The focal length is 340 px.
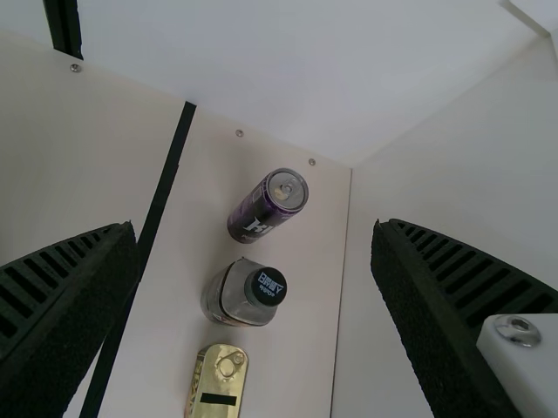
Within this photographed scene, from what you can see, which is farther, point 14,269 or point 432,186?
point 432,186

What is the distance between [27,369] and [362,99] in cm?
49.9

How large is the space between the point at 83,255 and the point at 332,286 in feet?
1.628

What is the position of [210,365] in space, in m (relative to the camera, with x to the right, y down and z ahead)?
(-0.081, 0.183, 0.398)

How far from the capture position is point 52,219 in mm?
418

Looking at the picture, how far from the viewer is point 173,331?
17.10 inches

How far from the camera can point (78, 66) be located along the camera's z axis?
0.497m

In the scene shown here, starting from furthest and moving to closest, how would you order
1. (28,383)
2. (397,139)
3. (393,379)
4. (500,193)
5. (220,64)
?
(397,139) → (220,64) → (393,379) → (500,193) → (28,383)

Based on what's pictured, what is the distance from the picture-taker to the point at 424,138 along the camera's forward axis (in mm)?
488

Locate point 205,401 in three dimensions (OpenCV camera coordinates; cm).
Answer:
(-8.4, 21.8, 38.3)

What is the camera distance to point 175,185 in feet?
1.638

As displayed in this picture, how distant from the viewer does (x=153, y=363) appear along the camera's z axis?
0.414 metres

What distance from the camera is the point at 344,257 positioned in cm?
58.1

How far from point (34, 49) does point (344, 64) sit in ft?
1.424

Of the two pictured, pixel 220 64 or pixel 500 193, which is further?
pixel 220 64

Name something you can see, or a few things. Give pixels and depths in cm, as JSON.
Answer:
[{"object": "can", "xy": [266, 205], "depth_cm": 39.3}]

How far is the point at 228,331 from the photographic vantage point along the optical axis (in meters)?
0.463

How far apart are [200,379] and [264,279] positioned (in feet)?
0.517
